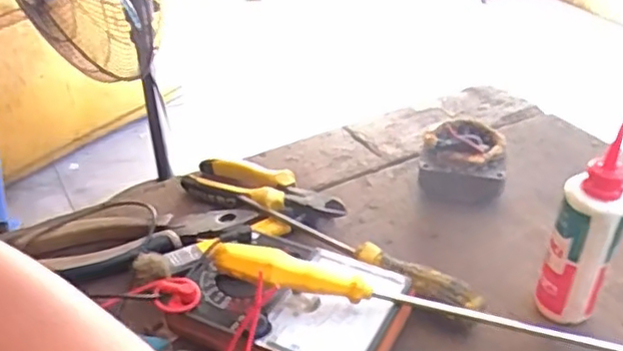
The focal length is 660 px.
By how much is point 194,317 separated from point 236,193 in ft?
0.500

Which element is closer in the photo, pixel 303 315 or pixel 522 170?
pixel 303 315

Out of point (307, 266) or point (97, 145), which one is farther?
point (97, 145)

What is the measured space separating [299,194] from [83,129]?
1474 mm

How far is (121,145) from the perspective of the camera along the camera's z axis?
198.6cm

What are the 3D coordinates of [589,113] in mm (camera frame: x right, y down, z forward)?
(968, -214, 2298)

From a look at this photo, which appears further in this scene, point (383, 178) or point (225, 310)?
point (383, 178)

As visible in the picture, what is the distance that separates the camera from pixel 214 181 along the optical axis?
0.623 metres

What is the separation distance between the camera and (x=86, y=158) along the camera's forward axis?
195.4cm

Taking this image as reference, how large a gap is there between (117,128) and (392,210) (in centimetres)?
152.7

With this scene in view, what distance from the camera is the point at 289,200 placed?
57.4 cm

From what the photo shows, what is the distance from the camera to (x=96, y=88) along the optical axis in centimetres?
182.9

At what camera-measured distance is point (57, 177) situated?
192.6 centimetres

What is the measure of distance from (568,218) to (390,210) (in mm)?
184

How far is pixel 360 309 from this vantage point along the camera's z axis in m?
0.448

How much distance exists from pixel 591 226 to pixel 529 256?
0.120 m

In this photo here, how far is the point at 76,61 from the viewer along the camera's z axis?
129.7cm

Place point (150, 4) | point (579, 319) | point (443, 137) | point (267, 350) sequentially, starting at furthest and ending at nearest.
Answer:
point (150, 4), point (443, 137), point (579, 319), point (267, 350)

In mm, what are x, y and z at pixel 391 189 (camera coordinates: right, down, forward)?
(75, 13, 620)

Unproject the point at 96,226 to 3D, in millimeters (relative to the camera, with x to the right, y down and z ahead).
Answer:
(-180, 42, 554)

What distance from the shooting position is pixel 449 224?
1.870 ft

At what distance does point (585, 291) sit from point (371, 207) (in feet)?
0.661

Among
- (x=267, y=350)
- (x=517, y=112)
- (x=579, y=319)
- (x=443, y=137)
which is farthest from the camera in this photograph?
(x=517, y=112)
